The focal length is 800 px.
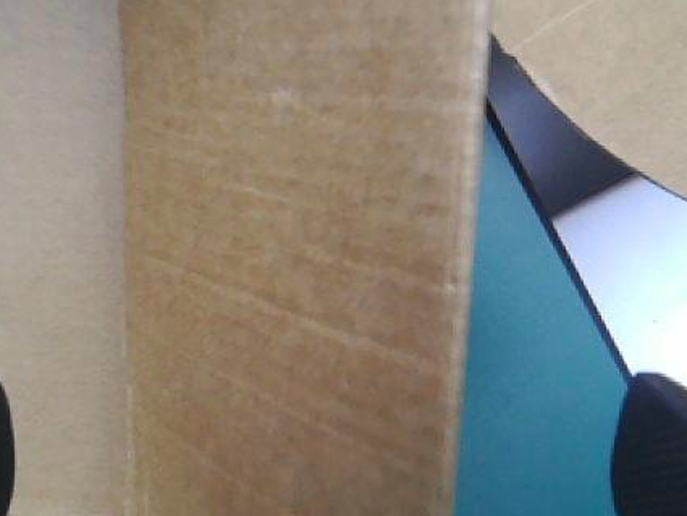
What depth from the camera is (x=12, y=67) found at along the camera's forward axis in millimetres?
210

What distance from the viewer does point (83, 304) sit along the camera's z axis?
223 millimetres

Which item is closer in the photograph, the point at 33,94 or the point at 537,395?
the point at 33,94

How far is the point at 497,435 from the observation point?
249 millimetres

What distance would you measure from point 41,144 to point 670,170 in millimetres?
170

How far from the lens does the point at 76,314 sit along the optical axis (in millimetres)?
224

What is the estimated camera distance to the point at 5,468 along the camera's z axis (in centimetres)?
11.9

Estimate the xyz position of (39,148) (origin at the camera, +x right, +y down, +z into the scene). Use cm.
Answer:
(-8.3, -3.0, 21.5)

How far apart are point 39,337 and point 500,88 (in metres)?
0.15

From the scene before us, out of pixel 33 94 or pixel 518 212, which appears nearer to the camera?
pixel 33 94

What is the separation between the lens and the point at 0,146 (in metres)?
0.21

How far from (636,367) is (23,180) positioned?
18.7 cm

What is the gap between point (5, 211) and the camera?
0.718 feet

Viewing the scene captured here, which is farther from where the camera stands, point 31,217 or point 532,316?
point 532,316

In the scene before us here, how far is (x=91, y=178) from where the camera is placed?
21.6 centimetres

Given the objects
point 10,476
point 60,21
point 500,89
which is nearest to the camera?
point 10,476

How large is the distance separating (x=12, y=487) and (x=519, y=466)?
0.17 m

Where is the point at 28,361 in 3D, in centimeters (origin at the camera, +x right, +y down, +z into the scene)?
(-9.0, 3.0, 22.7)

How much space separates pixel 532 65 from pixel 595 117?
2.2 cm

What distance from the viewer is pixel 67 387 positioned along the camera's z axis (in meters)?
0.23

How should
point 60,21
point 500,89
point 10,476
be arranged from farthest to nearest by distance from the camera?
point 500,89 > point 60,21 > point 10,476

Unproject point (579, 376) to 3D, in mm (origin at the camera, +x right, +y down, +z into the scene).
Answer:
(71, 35, 248)

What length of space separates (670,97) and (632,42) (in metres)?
0.02
